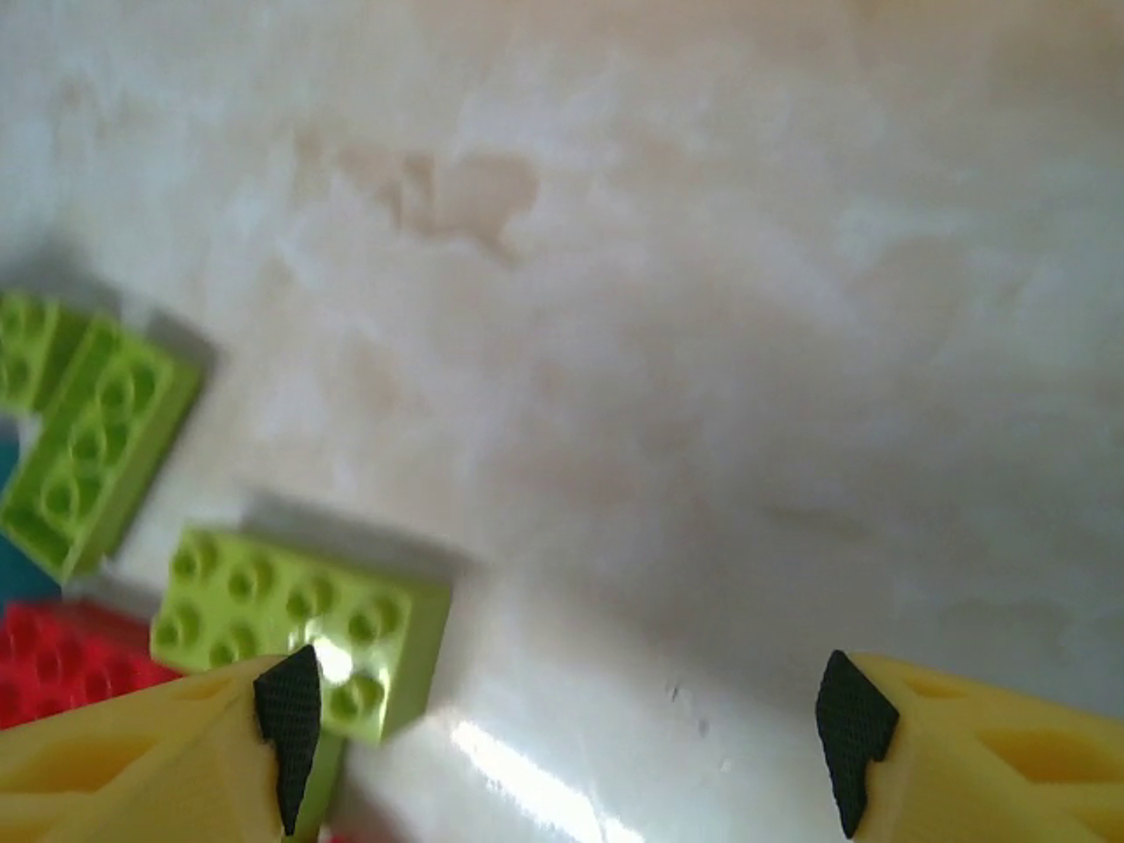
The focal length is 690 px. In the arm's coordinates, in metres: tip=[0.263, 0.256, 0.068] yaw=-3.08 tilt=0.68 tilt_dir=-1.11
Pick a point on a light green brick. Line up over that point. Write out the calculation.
Light green brick: pixel (297, 624)
Where the gripper would land: (646, 635)
Offset right in the image ≈ -0.074 m
Offset up in the image ≈ 0.003 m
Image right, in the arm's axes = (cos(yaw), sin(yaw)) = (cos(-3.08), sin(-3.08)) = (-0.998, -0.062)
Image up, in the arm's axes = (-sin(yaw), cos(yaw)) = (0.062, -0.998)
Move = offset right × image right + offset up × image up = -0.074 × (-0.998, -0.062) + 0.003 × (0.062, -0.998) = (0.074, 0.002) m
New position = tip + move = (0.263, 0.256) + (0.074, 0.002) = (0.337, 0.258) m
Length of the move = √(0.074² + 0.002²) = 0.074 m
Lined up before the move (within 0.02 m)? 0.074 ≥ 0.02, so no
